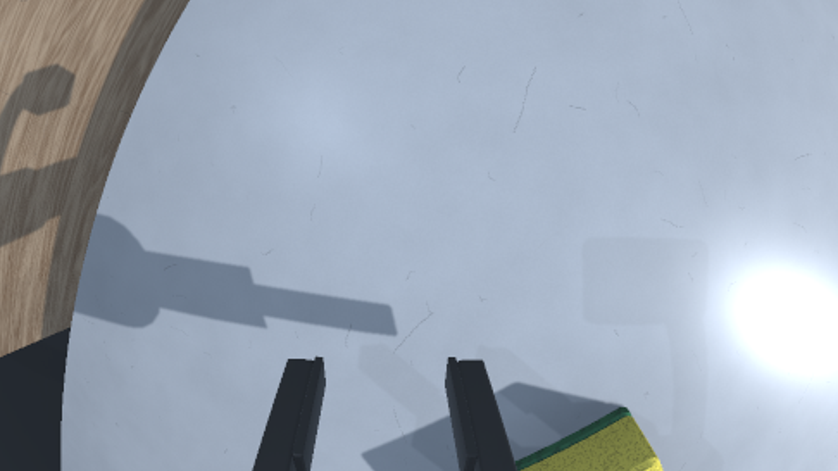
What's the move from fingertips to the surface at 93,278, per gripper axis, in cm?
Left 15.1 cm, up 0.1 cm, forward 5.8 cm.

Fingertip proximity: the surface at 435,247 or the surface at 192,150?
The surface at 435,247.

